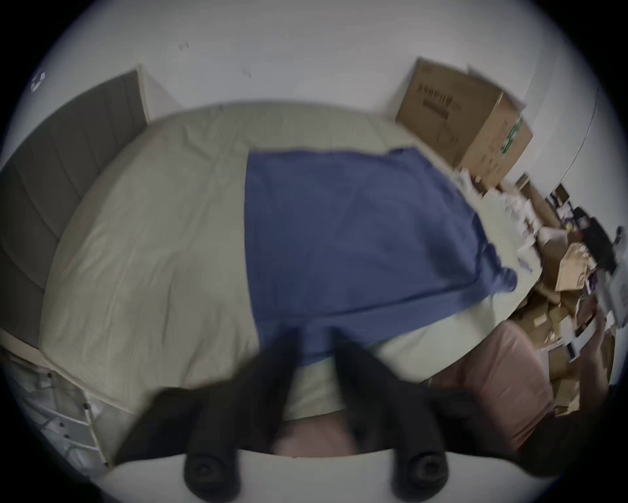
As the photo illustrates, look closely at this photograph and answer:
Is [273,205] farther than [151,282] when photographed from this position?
Yes

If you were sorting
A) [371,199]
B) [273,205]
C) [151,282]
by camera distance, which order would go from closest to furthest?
[151,282]
[273,205]
[371,199]

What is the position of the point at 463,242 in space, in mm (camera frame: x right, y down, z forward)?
(347, -23, 341)

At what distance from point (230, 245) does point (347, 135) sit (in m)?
0.518

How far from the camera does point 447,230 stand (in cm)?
34.8

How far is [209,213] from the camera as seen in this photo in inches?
10.85

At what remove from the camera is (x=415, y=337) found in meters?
0.220

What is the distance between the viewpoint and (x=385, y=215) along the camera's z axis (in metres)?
0.328

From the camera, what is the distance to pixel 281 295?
0.222m

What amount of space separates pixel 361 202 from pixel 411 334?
241mm

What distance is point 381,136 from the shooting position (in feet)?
1.970

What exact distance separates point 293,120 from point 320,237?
1.693 feet

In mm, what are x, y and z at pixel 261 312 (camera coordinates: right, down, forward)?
(-63, 72, 209)

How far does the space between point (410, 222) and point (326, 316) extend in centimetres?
25.2

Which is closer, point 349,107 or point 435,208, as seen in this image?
point 435,208

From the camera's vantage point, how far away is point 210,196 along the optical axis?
295 mm

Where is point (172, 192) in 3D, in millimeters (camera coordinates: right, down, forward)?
(-285, -121, 289)

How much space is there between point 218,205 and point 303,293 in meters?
0.209

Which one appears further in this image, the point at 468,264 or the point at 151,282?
the point at 468,264

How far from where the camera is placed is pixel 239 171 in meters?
0.343

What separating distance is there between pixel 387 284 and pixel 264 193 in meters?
0.252

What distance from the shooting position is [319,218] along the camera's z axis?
11.67 inches

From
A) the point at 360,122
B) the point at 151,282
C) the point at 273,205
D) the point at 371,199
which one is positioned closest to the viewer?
the point at 151,282
